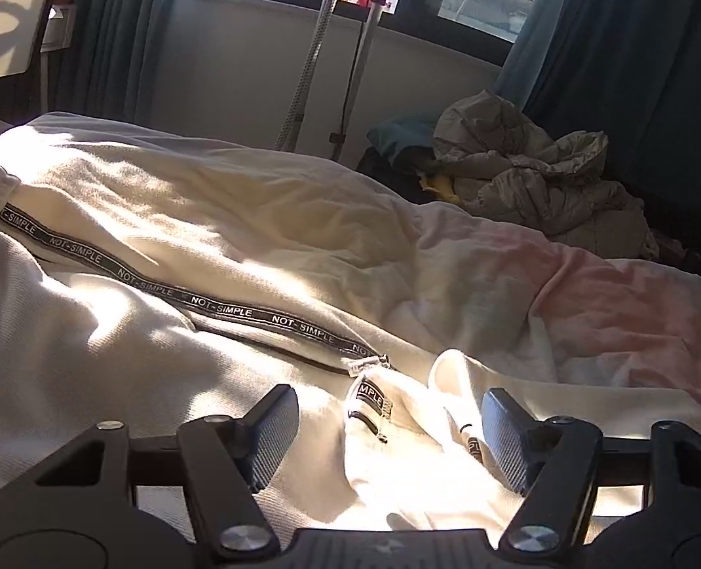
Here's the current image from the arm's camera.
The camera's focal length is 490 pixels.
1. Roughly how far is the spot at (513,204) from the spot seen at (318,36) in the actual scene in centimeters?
67.5 centimetres or so.
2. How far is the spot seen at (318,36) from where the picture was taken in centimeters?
It's roughly 118.0 centimetres from the lens.
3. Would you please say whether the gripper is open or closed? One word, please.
Open
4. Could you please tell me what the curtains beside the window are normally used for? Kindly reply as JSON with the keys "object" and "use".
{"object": "curtains", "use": "covering a window to block light and give privacy"}
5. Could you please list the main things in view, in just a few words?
Gripper, cream garment, bedding, crumpled jacket, curtains, window, metal poles
